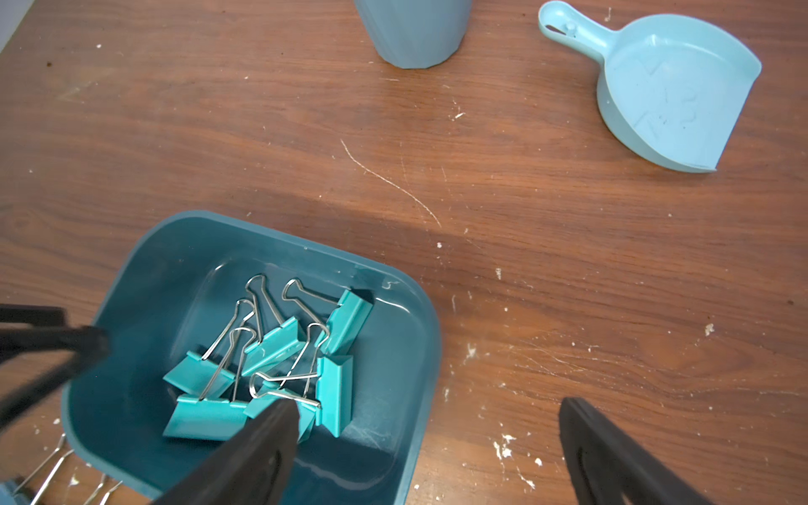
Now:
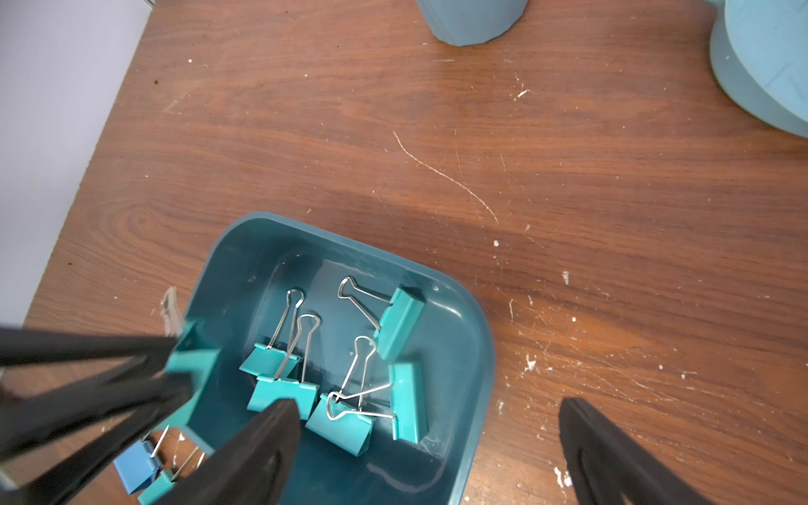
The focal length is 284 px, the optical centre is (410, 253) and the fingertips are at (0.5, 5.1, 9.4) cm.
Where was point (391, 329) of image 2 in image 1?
[338, 329]
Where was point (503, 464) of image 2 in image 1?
[449, 447]
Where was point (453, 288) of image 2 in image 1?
[408, 284]
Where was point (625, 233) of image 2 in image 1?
[543, 235]
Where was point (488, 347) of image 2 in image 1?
[436, 339]
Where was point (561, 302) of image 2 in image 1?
[495, 295]
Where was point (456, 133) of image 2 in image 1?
[401, 145]
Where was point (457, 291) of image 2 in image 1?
[411, 287]
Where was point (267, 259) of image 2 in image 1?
[200, 263]
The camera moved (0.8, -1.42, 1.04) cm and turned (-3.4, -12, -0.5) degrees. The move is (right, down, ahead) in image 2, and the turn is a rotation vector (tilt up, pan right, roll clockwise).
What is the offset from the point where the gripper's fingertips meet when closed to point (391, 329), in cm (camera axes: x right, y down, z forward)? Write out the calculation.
Match in image 1: (338, 329)
Lens distortion: small
With the camera's turn undone = (338, 329) rotated by (3.4, 12, 0.5) degrees = (399, 309)
Disparity in y = 309 − 329 = -20 px
Pixels from centre = 309 − 253 = 56 px
Depth = (focal length × move down − pixels from centre × move ahead) ÷ disparity = (284 × (-1.42) − 56 × 1.04) ÷ (-20) = (-403.28 − 58.24) ÷ (-20) = -461.52 ÷ (-20) = 23.1 cm
Right of the camera ≈ -1.5 cm
Down from the camera ≈ 5.7 cm
From the fingertips = (right, down, depth) − fingertips = (-1.5, 5.7, 23.1) − (0.5, 5.1, 9.4) = (-2.0, 0.6, 13.7) cm
Between the fingers? no
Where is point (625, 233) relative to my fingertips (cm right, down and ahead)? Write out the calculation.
Match in image 1: (543, 235)
Lens distortion: small
With the camera's turn undone = (543, 235) rotated by (3.4, 12, 0.5) degrees = (626, 216)
Disparity in y = 216 − 233 = -17 px
Pixels from centre = 216 − 253 = -37 px
Depth = (focal length × move down − pixels from centre × move ahead) ÷ disparity = (284 × (-1.42) − (-37) × 1.04) ÷ (-17) = (-403.28 − (-38.48)) ÷ (-17) = -364.8 ÷ (-17) = 21.5 cm
Right of the camera = (x − centre x) × depth ÷ focal length = (625 − 410) × 21.5 ÷ 284 = 16.3 cm
Down from the camera = (y − centre y) × depth ÷ focal length = (233 − 253) × 21.5 ÷ 284 = -1.5 cm
From the fingertips = (right, down, depth) − fingertips = (16.3, -1.5, 21.5) − (0.5, 5.1, 9.4) = (15.8, -6.6, 12.1) cm
Between the fingers? no
